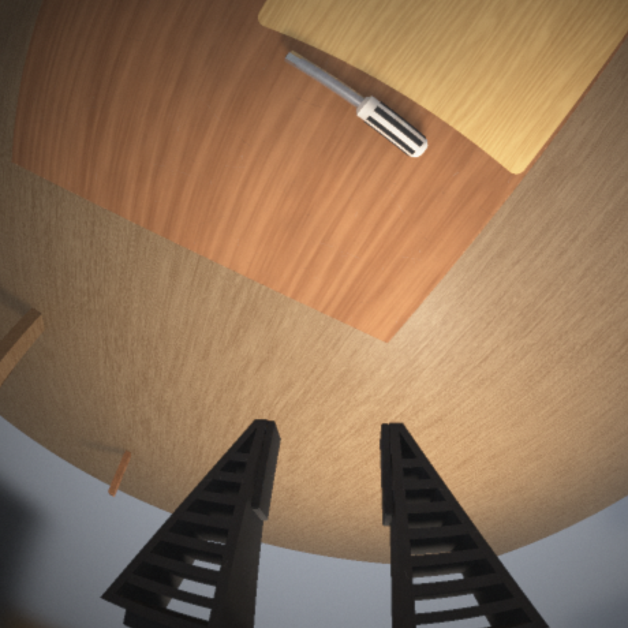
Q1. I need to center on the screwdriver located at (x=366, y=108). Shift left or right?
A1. right

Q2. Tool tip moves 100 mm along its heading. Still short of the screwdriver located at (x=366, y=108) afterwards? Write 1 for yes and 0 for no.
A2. 1

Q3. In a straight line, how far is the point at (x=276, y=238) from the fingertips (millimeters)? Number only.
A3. 214

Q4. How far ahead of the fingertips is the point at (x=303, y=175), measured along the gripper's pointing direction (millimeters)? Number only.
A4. 202

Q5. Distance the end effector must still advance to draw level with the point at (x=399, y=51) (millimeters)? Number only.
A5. 201

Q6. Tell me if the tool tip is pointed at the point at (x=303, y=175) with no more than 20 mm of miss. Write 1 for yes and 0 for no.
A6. 0

